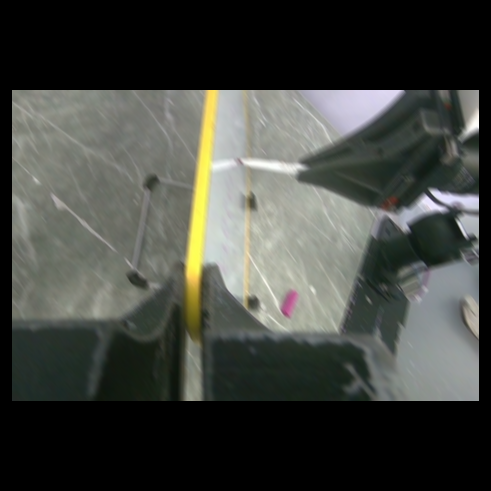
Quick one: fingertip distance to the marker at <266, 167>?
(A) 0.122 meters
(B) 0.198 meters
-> B
